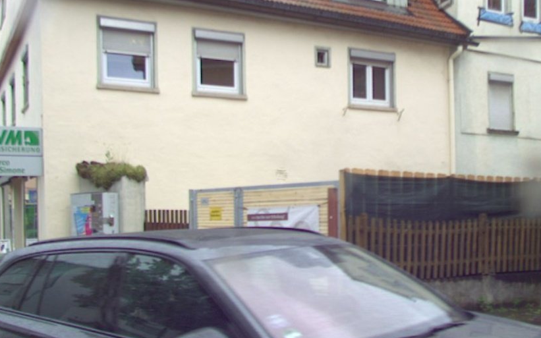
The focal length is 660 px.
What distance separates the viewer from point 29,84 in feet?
50.2

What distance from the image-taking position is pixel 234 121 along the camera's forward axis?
1366 centimetres

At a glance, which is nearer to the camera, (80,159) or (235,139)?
(80,159)

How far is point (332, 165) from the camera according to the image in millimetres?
14575

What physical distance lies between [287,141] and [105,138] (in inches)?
150

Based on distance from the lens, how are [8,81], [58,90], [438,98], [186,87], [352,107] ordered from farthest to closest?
[8,81] > [438,98] > [352,107] > [186,87] > [58,90]

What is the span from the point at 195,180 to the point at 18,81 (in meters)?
5.85

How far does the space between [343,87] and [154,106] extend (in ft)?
14.3

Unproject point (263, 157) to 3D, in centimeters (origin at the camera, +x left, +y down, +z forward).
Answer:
(13, -23, 1386)

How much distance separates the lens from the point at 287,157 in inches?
555

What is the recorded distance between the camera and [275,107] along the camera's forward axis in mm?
14058

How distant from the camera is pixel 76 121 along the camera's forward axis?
12276 millimetres

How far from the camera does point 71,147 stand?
12246 mm

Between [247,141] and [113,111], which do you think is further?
[247,141]

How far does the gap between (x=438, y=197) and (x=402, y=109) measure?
6.44 m

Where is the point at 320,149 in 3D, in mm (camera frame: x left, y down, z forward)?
(-1103, -414, 14443)

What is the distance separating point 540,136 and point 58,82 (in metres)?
12.3

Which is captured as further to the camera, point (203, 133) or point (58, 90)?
point (203, 133)

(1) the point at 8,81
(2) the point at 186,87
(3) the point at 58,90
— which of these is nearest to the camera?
(3) the point at 58,90

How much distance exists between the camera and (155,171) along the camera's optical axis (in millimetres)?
12875

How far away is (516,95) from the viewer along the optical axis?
17.2 m

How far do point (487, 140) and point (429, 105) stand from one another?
2.00m

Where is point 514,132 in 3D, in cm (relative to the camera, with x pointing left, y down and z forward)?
(-634, -91, 1690)
